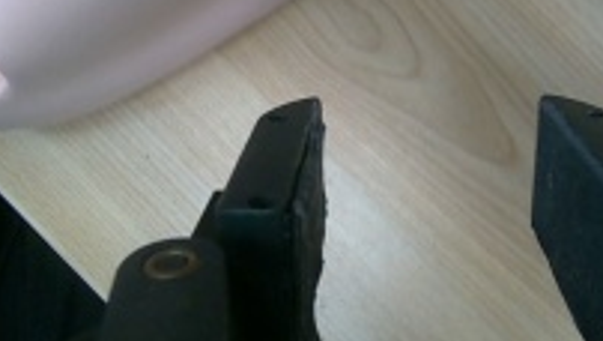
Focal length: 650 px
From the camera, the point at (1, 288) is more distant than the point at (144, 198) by 10 cm.
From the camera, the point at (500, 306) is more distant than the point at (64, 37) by 3 cm.
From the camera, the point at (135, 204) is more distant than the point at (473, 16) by 3 cm.
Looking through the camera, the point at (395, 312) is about 19 cm away.
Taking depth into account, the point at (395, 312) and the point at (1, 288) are 19 cm apart.
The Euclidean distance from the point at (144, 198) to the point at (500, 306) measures 11 cm.
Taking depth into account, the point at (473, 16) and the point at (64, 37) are 10 cm apart.
